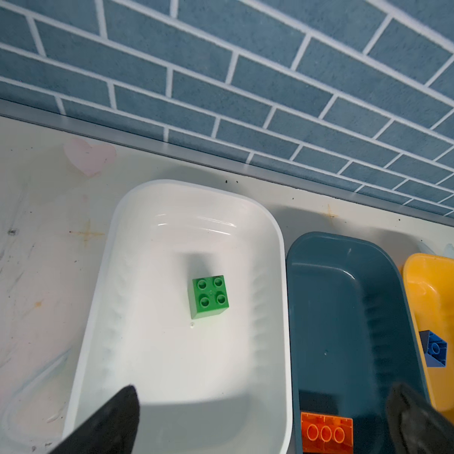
If a divider is placed between the blue block near <434, 344> and the green block near <209, 303>, on which side of it in the image does the blue block near <434, 344> end up, left or right?
right
Dragging the mouse pointer from the green block near <209, 303> to the blue block near <434, 344> in this image, which way would it move, left or right?
right
